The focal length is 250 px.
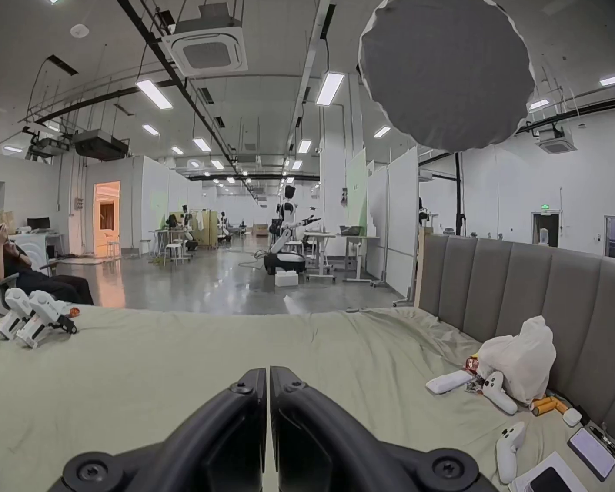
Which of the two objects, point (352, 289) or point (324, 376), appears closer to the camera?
point (324, 376)

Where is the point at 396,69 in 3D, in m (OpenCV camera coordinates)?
(0.423, -0.788, 0.898)

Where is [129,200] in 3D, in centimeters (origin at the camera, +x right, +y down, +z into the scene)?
(-497.4, -138.3, 570.2)

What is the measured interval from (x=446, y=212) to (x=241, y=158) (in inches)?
289.72

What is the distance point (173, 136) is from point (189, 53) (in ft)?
16.589

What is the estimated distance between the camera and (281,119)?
22.764 feet

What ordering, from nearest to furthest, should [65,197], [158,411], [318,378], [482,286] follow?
[158,411]
[318,378]
[482,286]
[65,197]

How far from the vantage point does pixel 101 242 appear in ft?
18.172

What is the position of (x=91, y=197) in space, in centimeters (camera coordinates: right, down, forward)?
(-629.1, -158.5, 532.7)

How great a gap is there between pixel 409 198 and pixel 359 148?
3.776 m

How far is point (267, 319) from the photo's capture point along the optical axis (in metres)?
0.947

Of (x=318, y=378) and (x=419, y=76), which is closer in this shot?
(x=318, y=378)

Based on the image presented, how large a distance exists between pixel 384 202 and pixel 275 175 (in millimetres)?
4423

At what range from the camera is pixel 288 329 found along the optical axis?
2.793 ft

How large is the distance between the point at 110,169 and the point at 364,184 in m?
6.953

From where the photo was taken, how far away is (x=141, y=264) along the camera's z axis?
4669 mm

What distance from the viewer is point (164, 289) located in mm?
3100

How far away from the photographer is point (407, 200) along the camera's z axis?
9.125 ft

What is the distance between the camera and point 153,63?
3339 millimetres

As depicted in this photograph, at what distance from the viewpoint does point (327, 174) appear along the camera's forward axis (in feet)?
19.509

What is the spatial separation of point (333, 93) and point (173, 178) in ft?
17.855

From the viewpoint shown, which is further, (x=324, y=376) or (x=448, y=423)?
(x=324, y=376)

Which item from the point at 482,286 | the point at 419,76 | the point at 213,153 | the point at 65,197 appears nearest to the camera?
the point at 482,286
